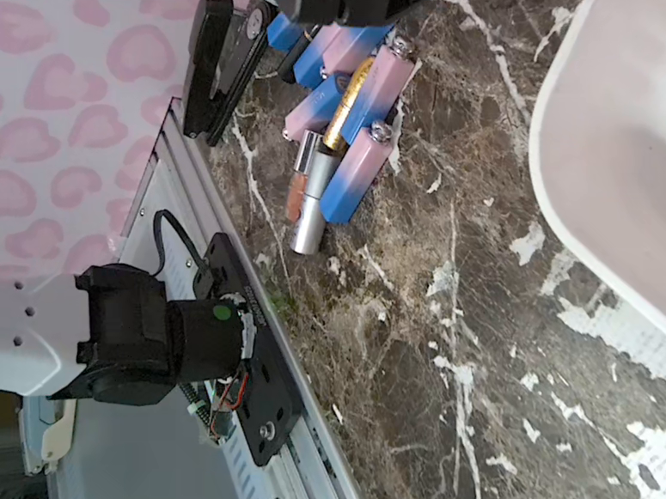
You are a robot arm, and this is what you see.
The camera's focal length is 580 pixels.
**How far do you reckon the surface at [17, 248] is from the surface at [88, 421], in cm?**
Looks like 23.5 centimeters.

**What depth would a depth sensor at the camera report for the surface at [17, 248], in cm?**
That's 78.3 centimeters.

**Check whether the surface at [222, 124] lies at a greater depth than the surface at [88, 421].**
Nope.

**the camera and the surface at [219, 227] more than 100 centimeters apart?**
Nope.

